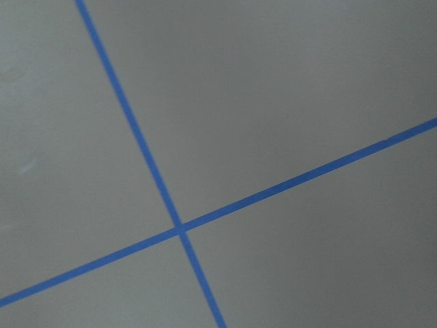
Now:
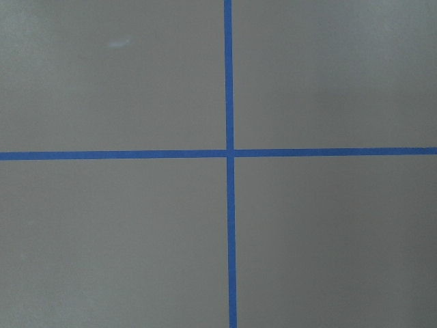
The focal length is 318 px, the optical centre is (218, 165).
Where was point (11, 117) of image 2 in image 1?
out of view
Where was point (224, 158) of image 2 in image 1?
[177, 237]
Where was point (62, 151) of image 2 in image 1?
[20, 291]
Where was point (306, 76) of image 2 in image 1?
[225, 118]
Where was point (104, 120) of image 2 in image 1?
[45, 247]
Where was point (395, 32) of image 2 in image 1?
[303, 28]
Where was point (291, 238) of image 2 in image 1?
[278, 290]
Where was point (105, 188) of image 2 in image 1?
[74, 311]
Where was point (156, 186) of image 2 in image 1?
[121, 291]
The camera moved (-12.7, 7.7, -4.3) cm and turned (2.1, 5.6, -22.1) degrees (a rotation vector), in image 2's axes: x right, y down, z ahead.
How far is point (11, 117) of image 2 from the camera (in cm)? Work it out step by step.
Same point in image 1: out of view, so can't triangulate
Depth ≈ 39.9 cm
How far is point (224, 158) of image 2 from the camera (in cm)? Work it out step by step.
Same point in image 1: (177, 237)
Lens distortion: small
With the camera's turn undone = (177, 237) rotated by (-2.1, -5.6, 22.1) degrees = (118, 223)
Parallax in x = 118 − 224 = -106 px
Pixels from centre = 118 − 218 = -100 px
Depth = (focal length × move right − pixels from centre × move ahead) ÷ parallax = (318 × (-12.7) − (-100) × (-4.3)) ÷ (-106) = (-4038.6 − 430) ÷ (-106) = -4468.6 ÷ (-106) = 42.2 cm
